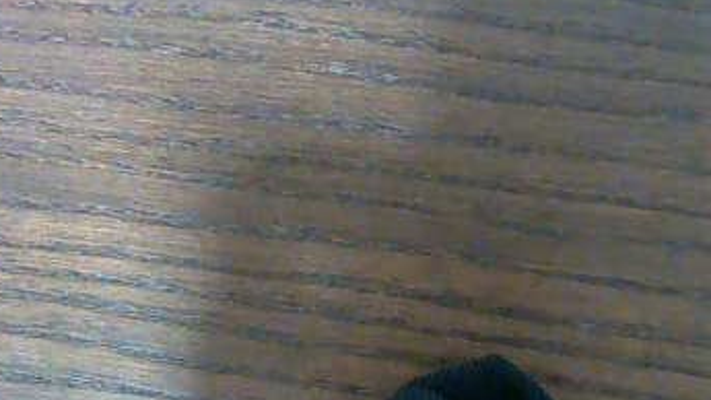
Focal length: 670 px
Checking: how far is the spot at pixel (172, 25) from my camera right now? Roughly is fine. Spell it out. One hundred eight millimetres
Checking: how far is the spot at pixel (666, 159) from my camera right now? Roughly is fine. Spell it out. Ninety-eight millimetres
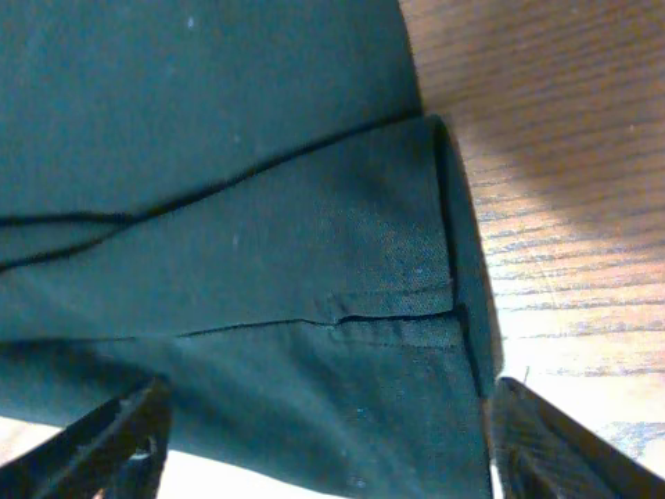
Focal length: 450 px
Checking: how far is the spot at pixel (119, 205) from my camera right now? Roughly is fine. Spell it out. Two hundred ten millimetres
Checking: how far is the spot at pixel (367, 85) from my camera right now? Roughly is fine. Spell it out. One hundred fifty-eight millimetres
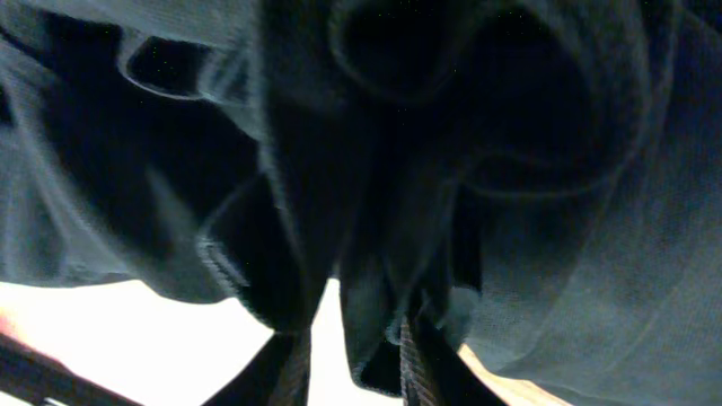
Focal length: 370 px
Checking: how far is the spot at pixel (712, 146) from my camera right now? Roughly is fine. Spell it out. Ninety-one millimetres
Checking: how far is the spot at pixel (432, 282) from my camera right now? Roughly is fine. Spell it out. One hundred one millimetres
